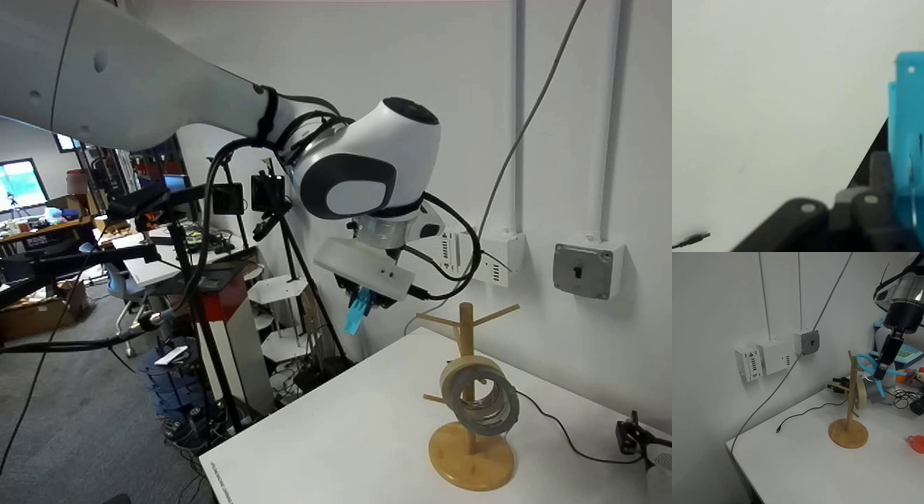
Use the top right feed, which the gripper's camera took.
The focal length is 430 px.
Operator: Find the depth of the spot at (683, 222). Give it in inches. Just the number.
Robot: 23.8
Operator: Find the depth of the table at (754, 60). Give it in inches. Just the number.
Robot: 20.2
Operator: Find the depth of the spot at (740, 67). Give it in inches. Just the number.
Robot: 20.2
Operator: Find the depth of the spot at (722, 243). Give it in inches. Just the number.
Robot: 25.6
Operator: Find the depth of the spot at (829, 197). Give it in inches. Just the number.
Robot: 26.5
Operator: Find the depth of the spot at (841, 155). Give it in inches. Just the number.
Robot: 25.1
